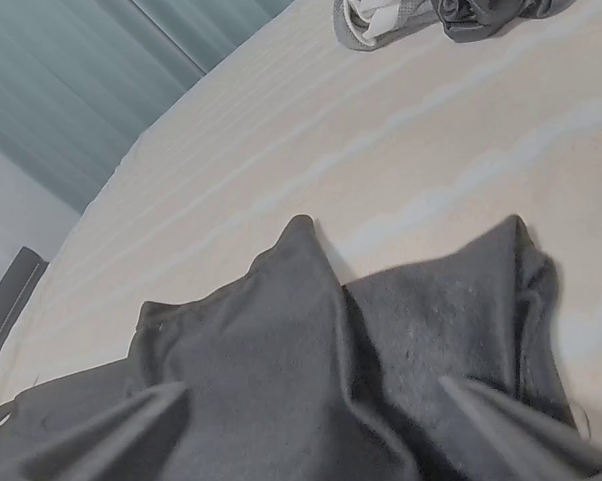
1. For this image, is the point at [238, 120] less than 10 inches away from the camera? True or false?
false
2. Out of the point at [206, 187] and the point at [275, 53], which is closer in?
point at [206, 187]
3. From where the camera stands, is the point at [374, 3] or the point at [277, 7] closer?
point at [374, 3]
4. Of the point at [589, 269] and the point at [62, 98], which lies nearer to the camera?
point at [589, 269]
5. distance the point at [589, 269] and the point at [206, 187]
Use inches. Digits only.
13.3
